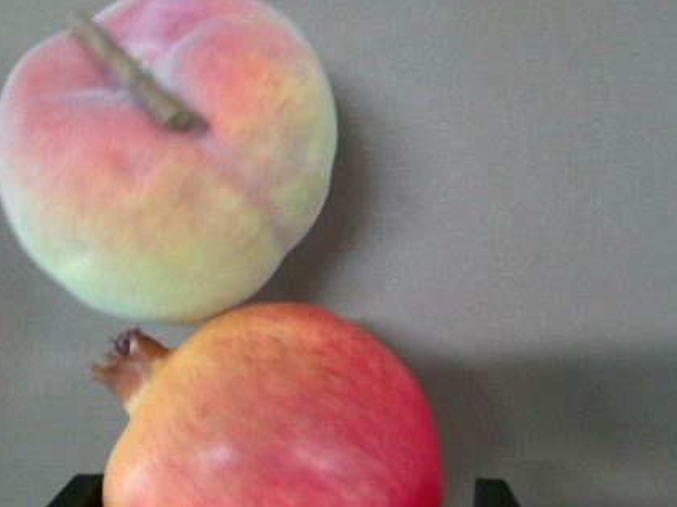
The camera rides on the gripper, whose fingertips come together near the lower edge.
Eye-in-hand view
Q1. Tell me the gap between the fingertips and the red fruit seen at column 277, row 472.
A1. Approximately 2.2 in.

